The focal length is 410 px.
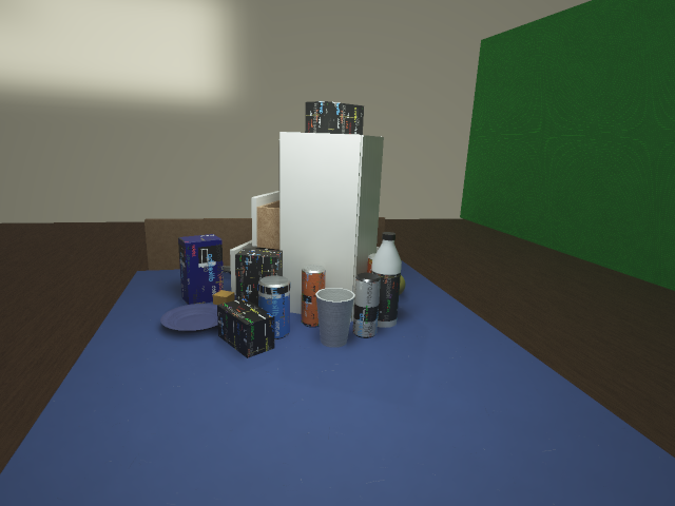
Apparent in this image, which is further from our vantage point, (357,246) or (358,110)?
(358,110)

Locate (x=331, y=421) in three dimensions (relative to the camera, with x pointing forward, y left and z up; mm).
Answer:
(620, 9, -254)

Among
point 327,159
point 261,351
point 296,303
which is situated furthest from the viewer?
point 296,303

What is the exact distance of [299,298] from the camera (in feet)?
3.227

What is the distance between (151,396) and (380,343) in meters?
0.442

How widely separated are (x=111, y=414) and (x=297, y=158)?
588 millimetres

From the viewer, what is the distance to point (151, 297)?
1054 mm

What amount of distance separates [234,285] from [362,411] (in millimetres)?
532

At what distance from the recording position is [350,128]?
989 mm

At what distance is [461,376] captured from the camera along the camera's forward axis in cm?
75.2

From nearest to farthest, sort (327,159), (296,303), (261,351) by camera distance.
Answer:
(261,351)
(327,159)
(296,303)

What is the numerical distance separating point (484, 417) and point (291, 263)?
52.4 cm

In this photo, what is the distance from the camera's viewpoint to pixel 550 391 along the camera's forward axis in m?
0.717

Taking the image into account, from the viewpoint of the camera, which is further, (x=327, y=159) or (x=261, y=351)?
(x=327, y=159)

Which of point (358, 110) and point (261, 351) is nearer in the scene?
point (261, 351)

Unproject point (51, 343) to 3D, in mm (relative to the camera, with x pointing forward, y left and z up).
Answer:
(2162, 1508, -475)

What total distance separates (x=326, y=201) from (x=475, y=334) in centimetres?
44.6

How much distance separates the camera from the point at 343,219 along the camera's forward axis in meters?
0.903

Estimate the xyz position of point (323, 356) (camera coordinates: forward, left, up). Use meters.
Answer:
(0.802, 0.028, -0.203)

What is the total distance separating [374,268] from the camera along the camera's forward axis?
91.7cm

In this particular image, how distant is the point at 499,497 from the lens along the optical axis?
0.497m

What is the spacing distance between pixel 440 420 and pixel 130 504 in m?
0.428

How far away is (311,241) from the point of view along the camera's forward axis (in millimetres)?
938
